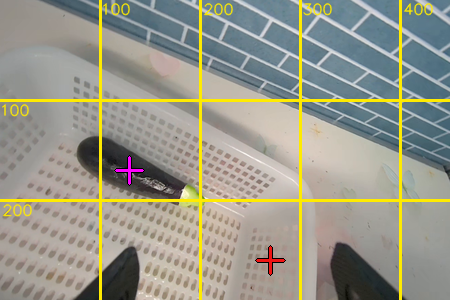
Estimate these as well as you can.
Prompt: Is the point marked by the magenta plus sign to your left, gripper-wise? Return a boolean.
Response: True

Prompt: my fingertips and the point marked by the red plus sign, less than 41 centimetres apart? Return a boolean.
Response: True

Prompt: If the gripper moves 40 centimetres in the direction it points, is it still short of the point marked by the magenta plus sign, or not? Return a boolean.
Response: False

